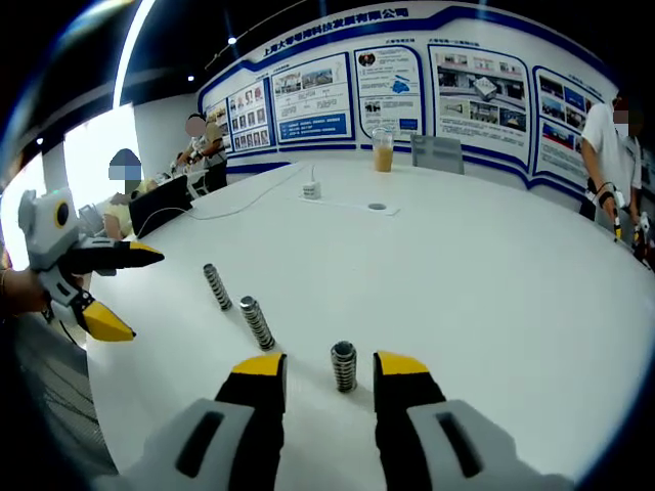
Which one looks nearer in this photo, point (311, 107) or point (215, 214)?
point (215, 214)

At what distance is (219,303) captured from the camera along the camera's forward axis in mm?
218

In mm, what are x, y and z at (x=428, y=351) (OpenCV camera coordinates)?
(85, 87, 162)

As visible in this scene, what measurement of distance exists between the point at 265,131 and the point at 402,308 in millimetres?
3251

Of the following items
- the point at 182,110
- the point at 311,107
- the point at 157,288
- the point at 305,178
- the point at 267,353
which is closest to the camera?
the point at 267,353

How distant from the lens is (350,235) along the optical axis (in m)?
0.349

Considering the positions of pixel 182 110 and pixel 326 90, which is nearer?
pixel 326 90

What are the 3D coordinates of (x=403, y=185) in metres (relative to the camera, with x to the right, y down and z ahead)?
(0.218, -0.203, 0.603)

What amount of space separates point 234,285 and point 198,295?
0.182ft

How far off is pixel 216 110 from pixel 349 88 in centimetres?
282.5

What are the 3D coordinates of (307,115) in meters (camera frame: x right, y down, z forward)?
(-0.288, -1.670, 2.216)

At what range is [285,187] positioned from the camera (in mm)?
656

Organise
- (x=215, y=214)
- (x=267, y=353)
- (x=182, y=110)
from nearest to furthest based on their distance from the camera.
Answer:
(x=267, y=353) → (x=215, y=214) → (x=182, y=110)

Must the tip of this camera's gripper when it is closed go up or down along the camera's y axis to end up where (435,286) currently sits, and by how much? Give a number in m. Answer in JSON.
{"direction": "up", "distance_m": 0.022}

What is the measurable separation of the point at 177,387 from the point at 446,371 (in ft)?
0.788

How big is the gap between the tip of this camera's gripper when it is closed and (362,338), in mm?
66

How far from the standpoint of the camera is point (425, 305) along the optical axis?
0.686 feet

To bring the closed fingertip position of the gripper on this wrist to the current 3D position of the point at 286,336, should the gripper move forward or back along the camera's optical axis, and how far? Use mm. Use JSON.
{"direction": "forward", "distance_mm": 65}

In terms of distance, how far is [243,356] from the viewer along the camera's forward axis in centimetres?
17.1

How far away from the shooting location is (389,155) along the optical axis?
28.89 inches

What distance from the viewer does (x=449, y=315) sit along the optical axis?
0.629ft

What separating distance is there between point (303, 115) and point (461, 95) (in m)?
1.810

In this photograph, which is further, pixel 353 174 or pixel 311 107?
pixel 311 107

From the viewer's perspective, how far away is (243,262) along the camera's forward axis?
306 mm

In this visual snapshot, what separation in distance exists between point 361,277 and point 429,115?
201.4 cm

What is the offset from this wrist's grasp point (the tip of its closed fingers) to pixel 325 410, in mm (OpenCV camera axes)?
(-8, 54, 2)

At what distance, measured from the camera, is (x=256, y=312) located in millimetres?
157
